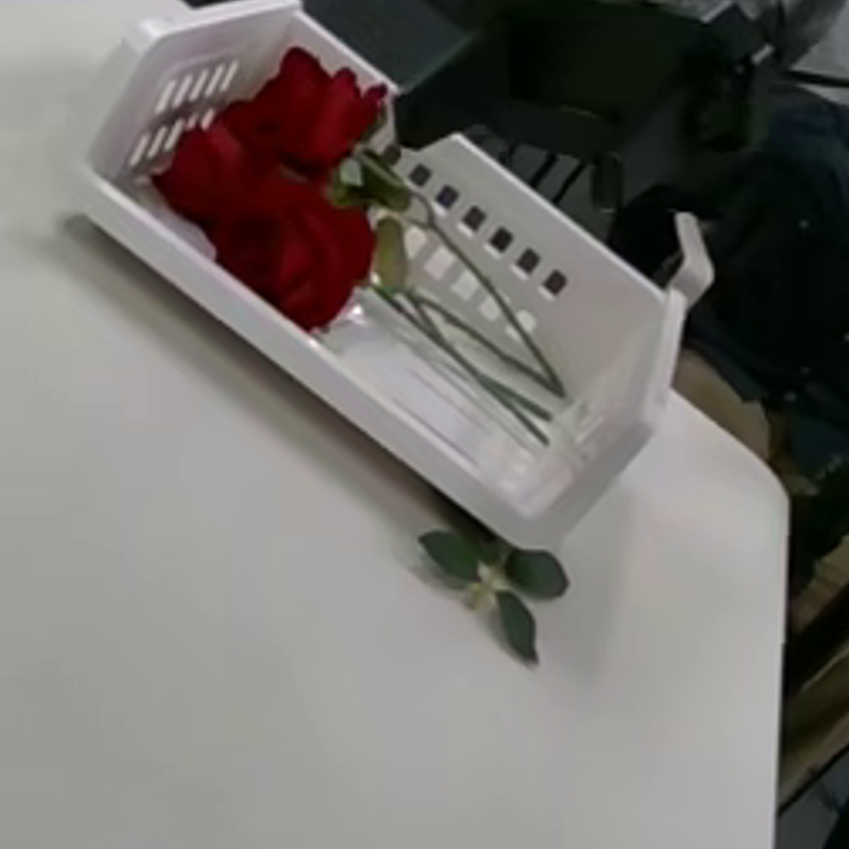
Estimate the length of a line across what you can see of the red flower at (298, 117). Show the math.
Actual span ≈ 6.3 cm
Edges: (279, 158), (323, 66)
Span in the image = √((323 - 279)² + (158 - 66)²) = 102 px
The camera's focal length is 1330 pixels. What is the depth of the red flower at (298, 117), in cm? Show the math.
Distance from the camera = focal length × actual span / span in the image = 1330 × 6.3 / 102 = 82.1 cm
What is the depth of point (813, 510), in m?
1.211
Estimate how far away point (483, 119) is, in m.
0.482
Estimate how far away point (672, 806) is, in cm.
67.8
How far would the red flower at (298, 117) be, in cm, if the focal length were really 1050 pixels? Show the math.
Distance from the camera = focal length × actual span / span in the image = 1050 × 6.3 / 102 = 64.9 cm
